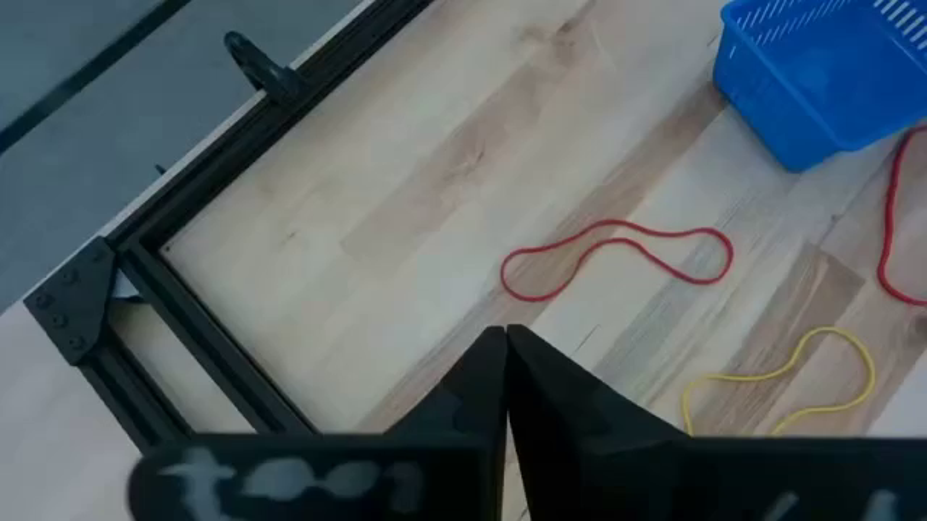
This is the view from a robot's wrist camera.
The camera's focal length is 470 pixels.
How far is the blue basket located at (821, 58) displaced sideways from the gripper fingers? Right: 238 millimeters
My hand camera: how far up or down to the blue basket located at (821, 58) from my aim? Up: 81 millimeters
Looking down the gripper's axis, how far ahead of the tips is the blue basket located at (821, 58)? 259 millimeters
